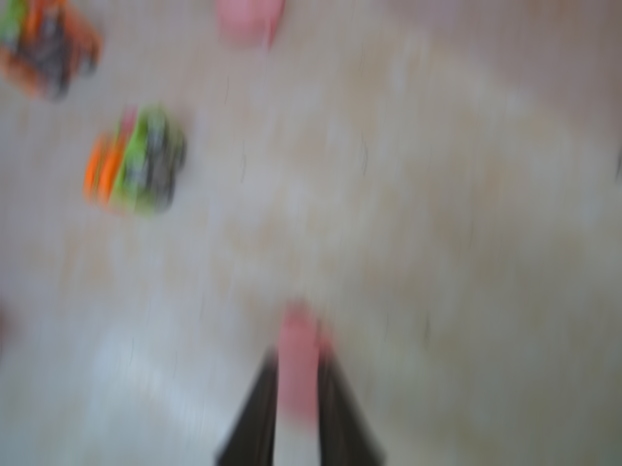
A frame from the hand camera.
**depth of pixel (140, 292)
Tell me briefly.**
That's 14.5 centimeters.

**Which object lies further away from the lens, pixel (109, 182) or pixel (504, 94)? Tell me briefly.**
Pixel (504, 94) is further away.

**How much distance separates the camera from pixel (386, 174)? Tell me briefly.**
Pixel (386, 174) sits about 17.0 centimeters away.

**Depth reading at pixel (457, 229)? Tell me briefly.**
17.1 centimeters or so.

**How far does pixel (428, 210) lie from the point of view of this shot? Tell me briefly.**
17.0 centimeters.

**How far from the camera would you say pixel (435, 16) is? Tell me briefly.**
Roughly 19.0 centimeters.

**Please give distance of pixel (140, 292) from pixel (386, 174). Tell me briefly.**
About 16.3 centimeters.

